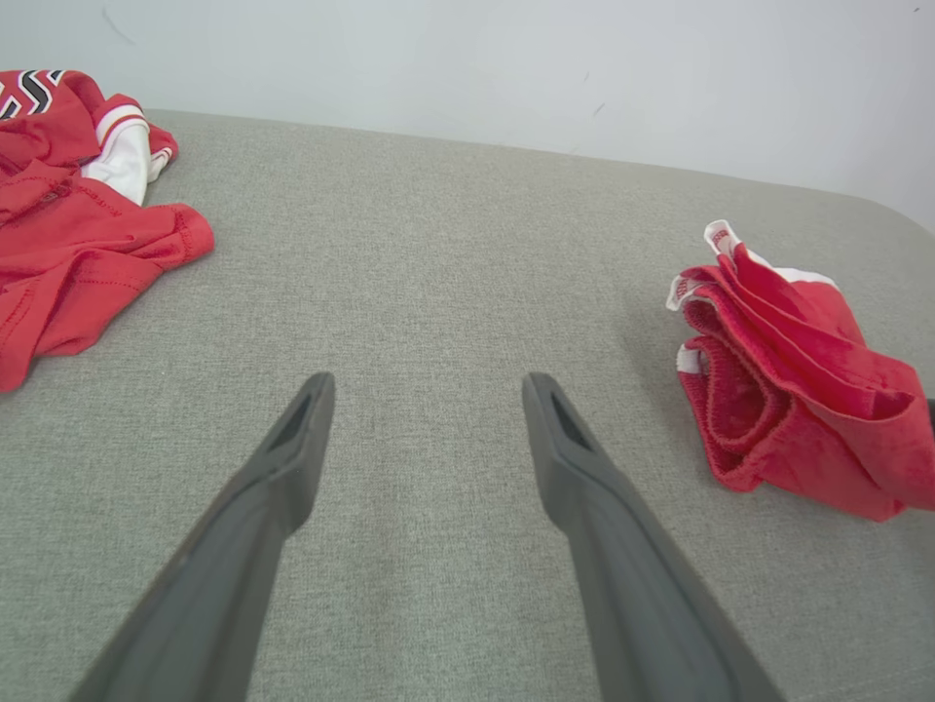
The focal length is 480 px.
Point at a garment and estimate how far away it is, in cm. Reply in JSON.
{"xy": [807, 403], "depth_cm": 19.7}
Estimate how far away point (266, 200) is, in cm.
32.0
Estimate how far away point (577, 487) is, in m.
0.08
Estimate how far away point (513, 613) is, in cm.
19.1
